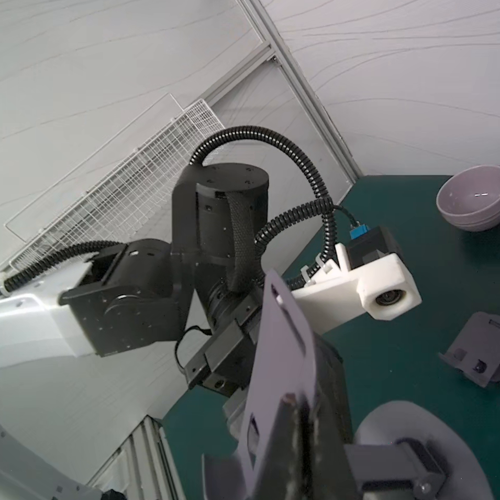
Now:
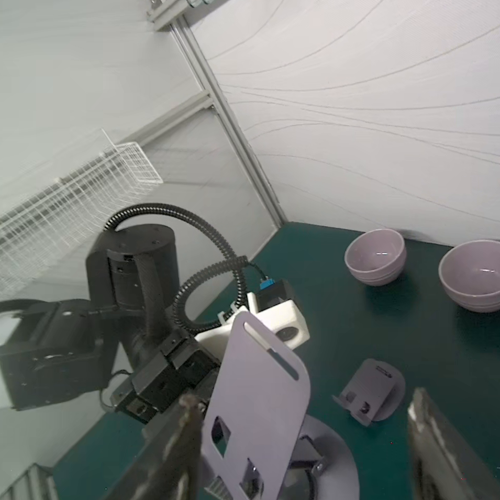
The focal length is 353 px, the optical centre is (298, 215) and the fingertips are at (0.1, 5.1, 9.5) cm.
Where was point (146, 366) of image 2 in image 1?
[220, 334]
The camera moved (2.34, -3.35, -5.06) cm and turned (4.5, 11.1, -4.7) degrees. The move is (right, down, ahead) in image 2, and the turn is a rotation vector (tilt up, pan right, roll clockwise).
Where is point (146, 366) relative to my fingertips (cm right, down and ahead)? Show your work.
Same point in image 1: (220, 334)
Lens distortion: small, but non-square pixels can throw off triangulation
Estimated depth ≈ 25.7 cm
Right of the camera ≈ -11.1 cm
Down from the camera ≈ 10.3 cm
From the fingertips = (right, down, depth) - fingertips = (-11.1, 10.3, 25.7) - (0.1, 5.1, 9.5) = (-11.2, 5.2, 16.2) cm
If I closed now, would that point be between the fingertips? no
